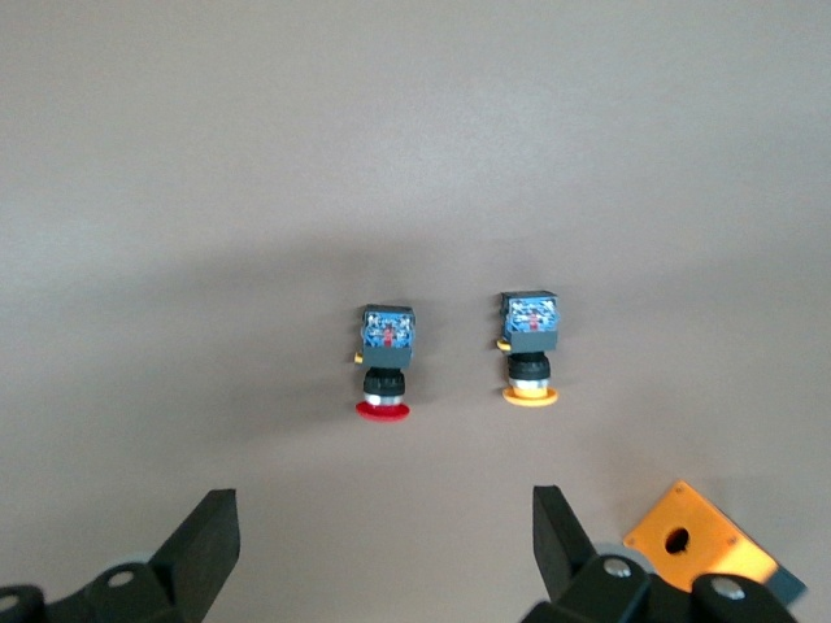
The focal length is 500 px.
[request] In gripper-forward terms, how far away is the yellow-orange-capped button at <530, 353> from the tips? Roughly is fine.
[reply] 18cm
[request] In the left-right direction, how far is the red-capped button at <384, 365> from the fingers? Roughly is fine.
[reply] left by 1cm
[request] The yellow-orange-capped button at <530, 353> relative to the end effector axis, up/down, as seen from the wrist camera? Roughly is fine.
[reply] up by 1cm
[request] Could you tell me how far to the left or right the orange cube at <701, 545> is from the fingers? Roughly is fine.
[reply] right by 21cm
[request] Sideways distance, fingertips to the yellow-orange-capped button at <530, 353>? Roughly is fine.
[reply] right by 9cm
[request] How far off is the orange cube at <701, 545> from whoever took this picture? Roughly is fine.
[reply] 35cm
